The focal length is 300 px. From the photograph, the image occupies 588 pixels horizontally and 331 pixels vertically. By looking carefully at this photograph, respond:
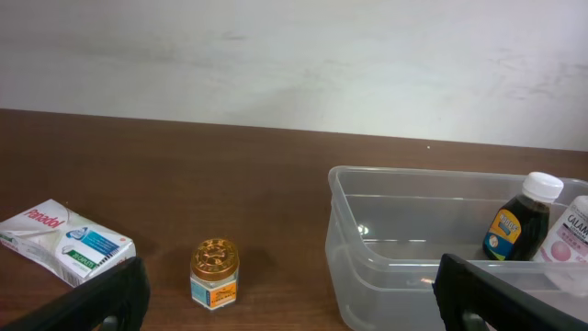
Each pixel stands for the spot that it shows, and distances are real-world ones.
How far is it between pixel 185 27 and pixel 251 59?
0.413 ft

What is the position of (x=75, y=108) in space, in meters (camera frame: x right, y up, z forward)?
(-0.425, 0.111, 0.571)

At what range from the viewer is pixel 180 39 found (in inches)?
20.94

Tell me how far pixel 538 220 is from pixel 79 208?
1.685ft

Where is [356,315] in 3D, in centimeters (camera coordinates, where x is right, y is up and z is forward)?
(5.2, -12.9, 25.6)

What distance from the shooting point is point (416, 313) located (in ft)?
0.806

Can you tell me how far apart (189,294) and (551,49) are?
792 mm

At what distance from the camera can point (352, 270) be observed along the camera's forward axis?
23.1cm

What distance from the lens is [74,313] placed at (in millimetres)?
64

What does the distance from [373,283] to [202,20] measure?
50.7cm

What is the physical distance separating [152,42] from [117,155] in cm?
21.7

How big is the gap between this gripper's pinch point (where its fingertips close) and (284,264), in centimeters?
23.2

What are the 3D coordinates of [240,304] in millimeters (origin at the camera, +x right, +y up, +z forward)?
(-50, -125, 269)

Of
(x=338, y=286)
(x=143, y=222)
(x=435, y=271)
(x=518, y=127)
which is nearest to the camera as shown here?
(x=435, y=271)

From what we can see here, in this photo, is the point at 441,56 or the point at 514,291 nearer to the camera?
the point at 514,291

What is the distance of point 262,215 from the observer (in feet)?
1.249

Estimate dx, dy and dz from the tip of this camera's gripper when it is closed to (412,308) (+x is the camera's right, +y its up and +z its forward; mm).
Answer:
(96, -82, 145)

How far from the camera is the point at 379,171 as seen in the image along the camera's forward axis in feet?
1.041

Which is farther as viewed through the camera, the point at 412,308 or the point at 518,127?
the point at 518,127

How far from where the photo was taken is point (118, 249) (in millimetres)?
265

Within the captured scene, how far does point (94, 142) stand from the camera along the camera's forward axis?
19.31 inches

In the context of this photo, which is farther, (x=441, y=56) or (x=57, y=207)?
(x=441, y=56)

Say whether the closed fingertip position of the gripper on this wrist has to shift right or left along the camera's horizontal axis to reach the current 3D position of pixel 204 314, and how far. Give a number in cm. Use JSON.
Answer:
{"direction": "left", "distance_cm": 7.8}

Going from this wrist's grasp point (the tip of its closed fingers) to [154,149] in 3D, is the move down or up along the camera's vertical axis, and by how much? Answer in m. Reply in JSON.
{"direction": "up", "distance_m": 0.062}

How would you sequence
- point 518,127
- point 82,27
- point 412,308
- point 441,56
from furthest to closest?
point 518,127 > point 441,56 > point 82,27 > point 412,308

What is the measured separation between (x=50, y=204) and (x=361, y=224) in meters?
0.330

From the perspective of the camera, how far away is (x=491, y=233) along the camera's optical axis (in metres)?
0.344
